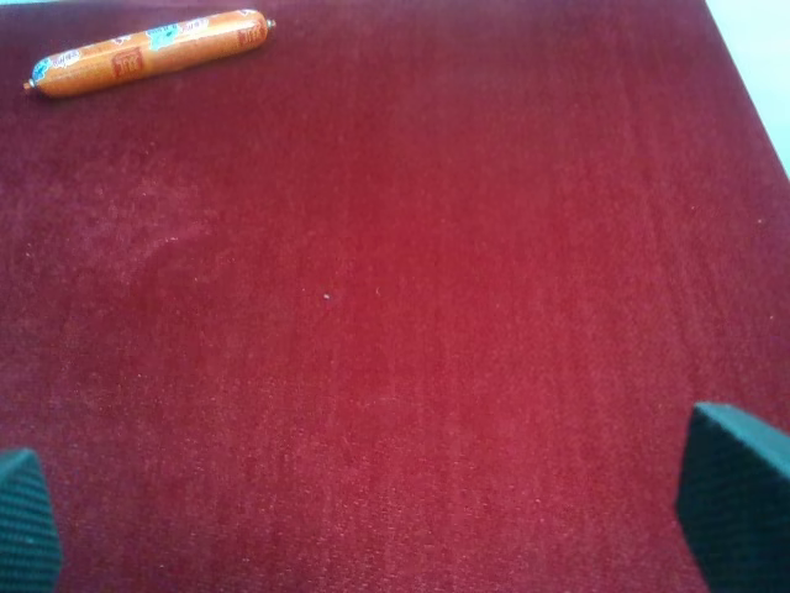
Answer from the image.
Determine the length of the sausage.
About 18.1 cm.
